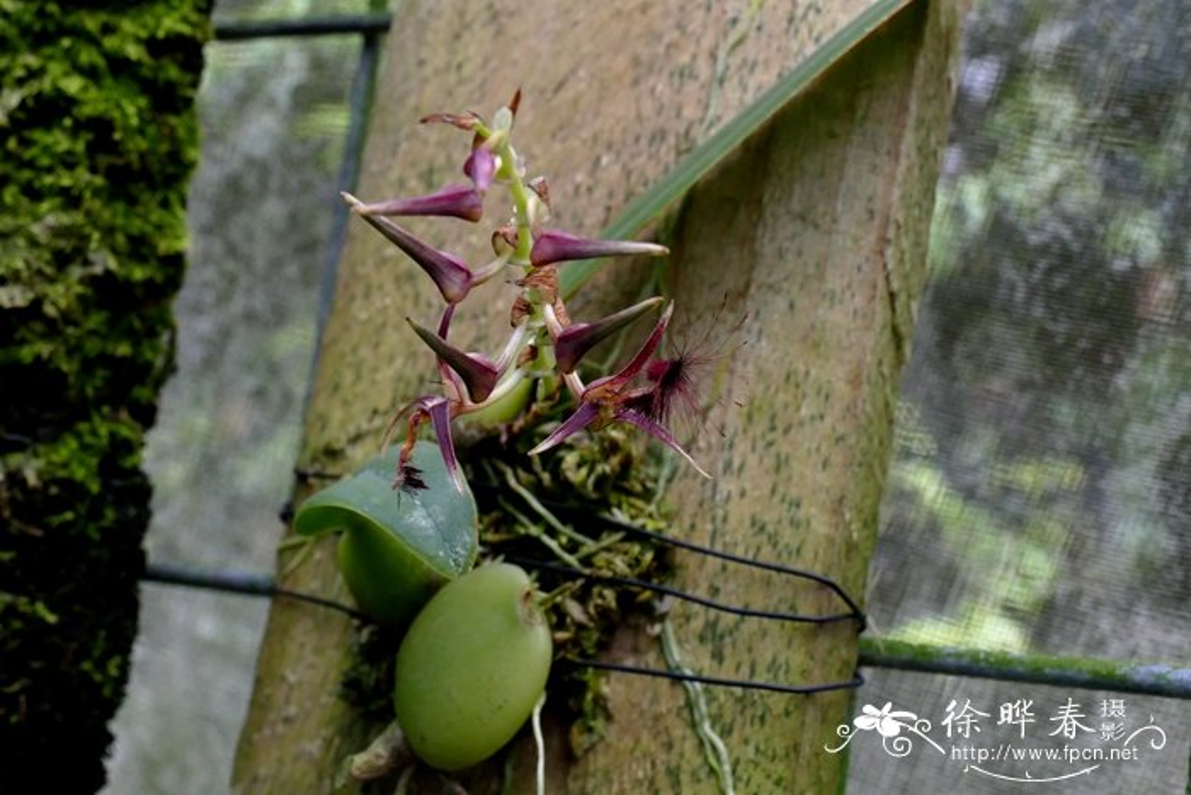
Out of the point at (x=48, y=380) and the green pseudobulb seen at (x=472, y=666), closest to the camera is the green pseudobulb seen at (x=472, y=666).
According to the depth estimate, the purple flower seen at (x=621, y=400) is 10.6 inches from the camera.
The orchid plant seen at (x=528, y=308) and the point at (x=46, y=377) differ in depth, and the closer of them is the orchid plant seen at (x=528, y=308).
